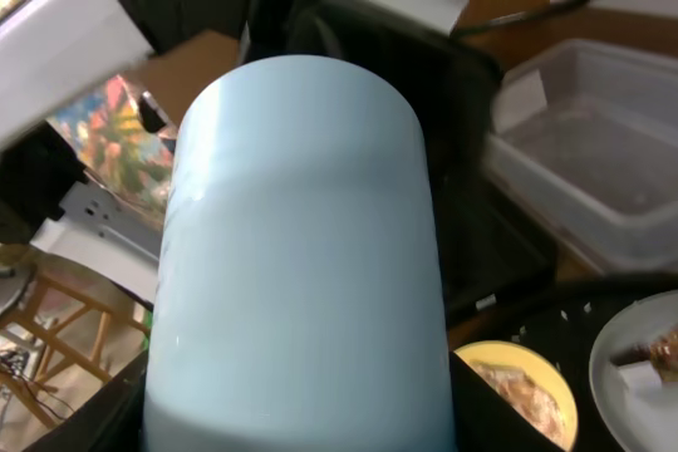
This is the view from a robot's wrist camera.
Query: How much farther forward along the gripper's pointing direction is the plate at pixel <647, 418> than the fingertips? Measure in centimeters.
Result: 16.5cm
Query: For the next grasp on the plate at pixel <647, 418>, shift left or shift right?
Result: right
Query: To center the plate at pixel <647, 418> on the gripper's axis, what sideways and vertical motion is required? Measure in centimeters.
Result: right by 29.4cm; down by 21.0cm
